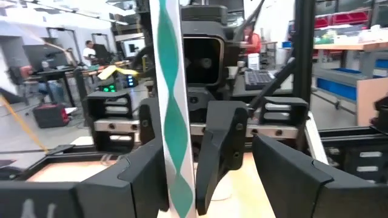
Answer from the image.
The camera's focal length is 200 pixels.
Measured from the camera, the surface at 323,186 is 2.3in away.
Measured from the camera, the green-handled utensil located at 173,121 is 3.0in away.
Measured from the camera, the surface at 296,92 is 20.5in away.
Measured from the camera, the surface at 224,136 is 5.1in away.
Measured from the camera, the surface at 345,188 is 2.1in away.
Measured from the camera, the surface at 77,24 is 179.0in away.
